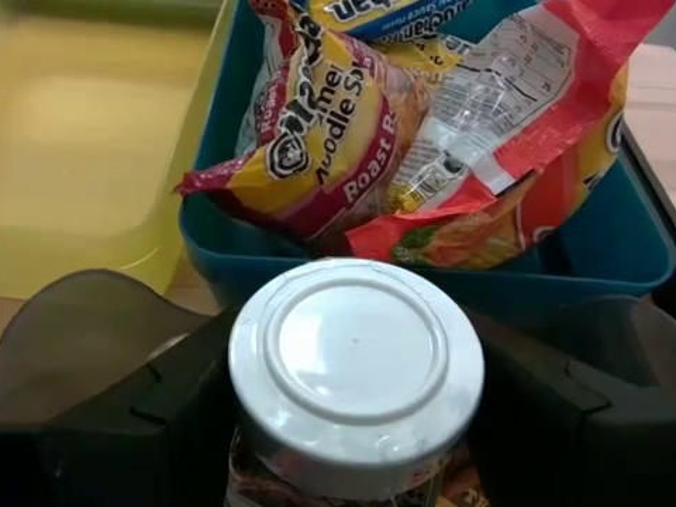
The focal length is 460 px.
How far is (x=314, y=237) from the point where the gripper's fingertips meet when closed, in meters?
0.088

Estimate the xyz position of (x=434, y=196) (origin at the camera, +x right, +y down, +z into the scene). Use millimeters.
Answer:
(31, -18, 149)

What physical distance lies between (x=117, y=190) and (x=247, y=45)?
4.21 inches

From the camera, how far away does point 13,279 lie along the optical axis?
0.688ft

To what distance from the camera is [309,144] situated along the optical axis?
0.170 m

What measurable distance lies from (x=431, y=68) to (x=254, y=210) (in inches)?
6.19

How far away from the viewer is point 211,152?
0.191 m

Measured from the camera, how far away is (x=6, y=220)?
22.9cm

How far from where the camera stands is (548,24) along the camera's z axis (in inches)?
5.30

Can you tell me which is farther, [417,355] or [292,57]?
[292,57]

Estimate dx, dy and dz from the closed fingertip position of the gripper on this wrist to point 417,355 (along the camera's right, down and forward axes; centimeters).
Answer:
(1.0, -0.1, -3.1)

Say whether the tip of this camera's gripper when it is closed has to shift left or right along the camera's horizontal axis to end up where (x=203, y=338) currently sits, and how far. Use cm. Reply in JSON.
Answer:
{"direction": "left", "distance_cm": 2.9}

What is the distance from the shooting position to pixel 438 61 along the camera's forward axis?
0.895ft

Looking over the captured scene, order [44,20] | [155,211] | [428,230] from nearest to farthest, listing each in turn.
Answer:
[428,230], [155,211], [44,20]

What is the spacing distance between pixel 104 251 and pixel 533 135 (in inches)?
7.86

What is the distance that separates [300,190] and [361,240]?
0.038 meters

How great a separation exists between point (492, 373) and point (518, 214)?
8.2 cm

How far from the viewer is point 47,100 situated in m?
0.284

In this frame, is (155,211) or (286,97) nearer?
(286,97)

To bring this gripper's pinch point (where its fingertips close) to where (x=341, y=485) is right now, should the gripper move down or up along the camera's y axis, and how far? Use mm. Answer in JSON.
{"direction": "down", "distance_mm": 18}

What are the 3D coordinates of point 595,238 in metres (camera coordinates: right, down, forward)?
(0.118, -0.007, 0.218)

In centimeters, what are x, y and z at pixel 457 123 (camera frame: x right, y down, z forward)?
(4.0, -4.4, 15.7)

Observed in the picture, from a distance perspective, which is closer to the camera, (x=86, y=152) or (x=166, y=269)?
(x=166, y=269)

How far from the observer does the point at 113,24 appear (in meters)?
0.335

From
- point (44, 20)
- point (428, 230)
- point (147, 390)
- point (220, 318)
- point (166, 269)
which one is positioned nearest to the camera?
point (147, 390)

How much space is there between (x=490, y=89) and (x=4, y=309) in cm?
22.4

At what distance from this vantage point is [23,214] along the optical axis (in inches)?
9.14
